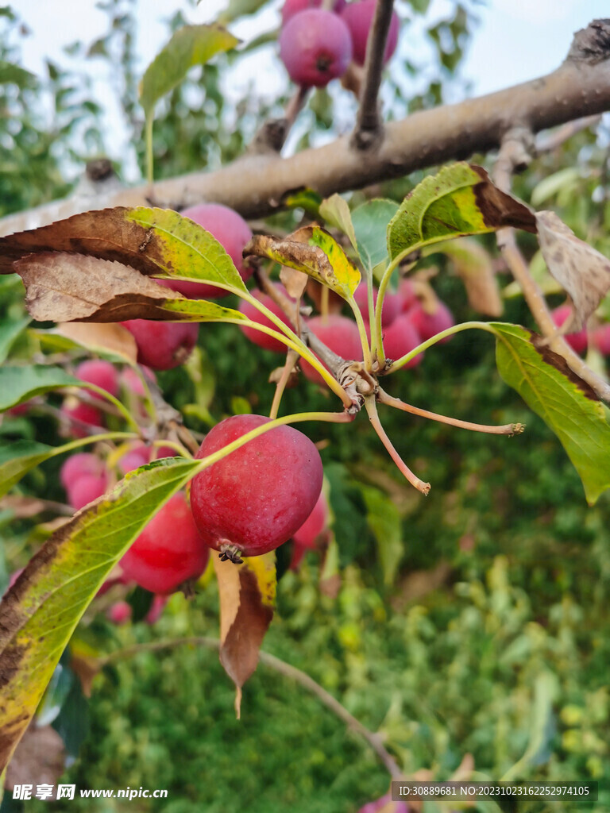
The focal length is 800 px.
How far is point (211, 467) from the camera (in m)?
0.243
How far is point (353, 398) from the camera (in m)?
0.232
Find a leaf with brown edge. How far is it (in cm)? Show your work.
Position in the image: (89, 290)
Endpoints: (15, 271), (178, 298)
Span in pixels = sqrt((178 - 15)^2 + (298 - 271)^2) = 165 px
Actual span ≈ 4.6 cm
Distance = focal length * actual span / span in pixels = 800 * 4.6 / 165 = 22.3 cm
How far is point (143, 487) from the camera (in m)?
0.220
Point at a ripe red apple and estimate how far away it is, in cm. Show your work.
Position in the image: (256, 487)
Endpoints: (216, 549), (291, 428)
Span in pixels = sqrt((291 - 216)^2 + (549 - 428)^2) = 142 px
Actual span ≈ 4.3 cm
Distance = focal length * actual span / span in pixels = 800 * 4.3 / 142 = 24.2 cm
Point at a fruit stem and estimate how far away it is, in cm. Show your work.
Position in the image: (449, 421)
Endpoints: (377, 400), (519, 434)
Span in pixels = sqrt((519 - 377)^2 + (434 - 400)^2) = 146 px
Actual span ≈ 4.2 cm
Distance = focal length * actual span / span in pixels = 800 * 4.2 / 146 = 23.0 cm
